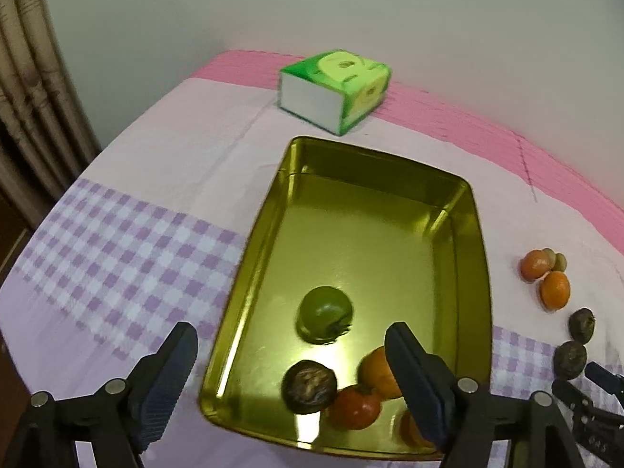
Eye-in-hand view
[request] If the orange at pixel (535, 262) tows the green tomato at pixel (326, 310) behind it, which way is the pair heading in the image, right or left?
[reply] right
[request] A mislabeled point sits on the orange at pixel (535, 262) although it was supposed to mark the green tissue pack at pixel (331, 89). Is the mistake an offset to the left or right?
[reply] right
